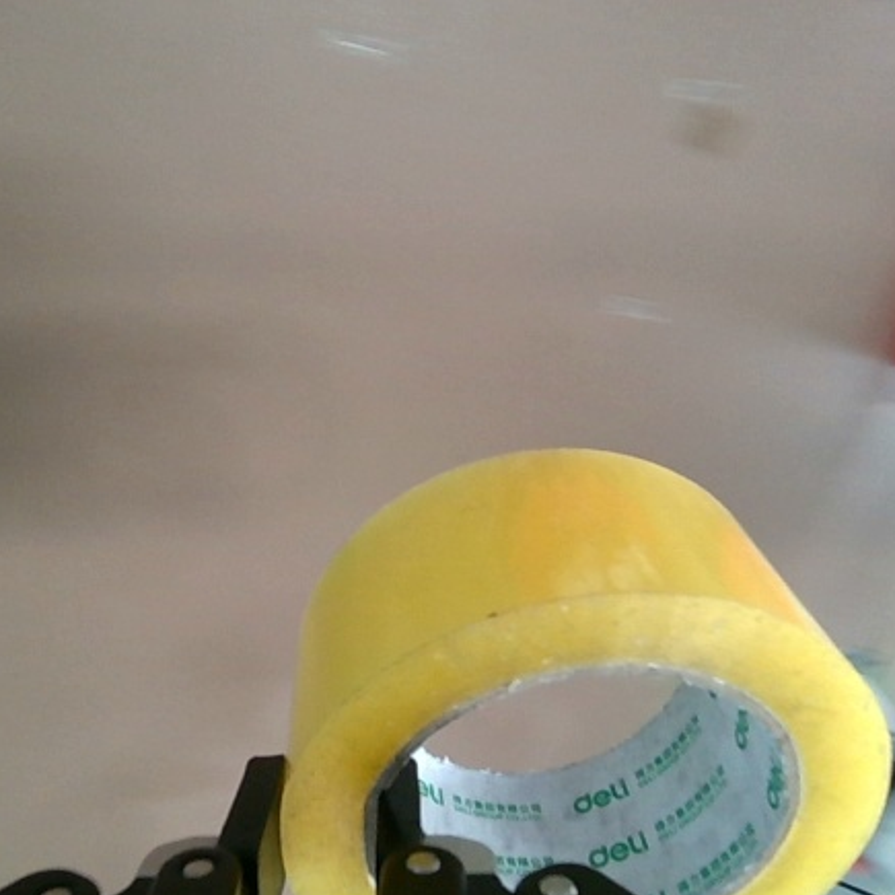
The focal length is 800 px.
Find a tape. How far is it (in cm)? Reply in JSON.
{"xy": [529, 568], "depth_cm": 12.3}
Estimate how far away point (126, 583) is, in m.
0.512
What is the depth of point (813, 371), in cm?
62.8
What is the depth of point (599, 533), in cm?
12.7
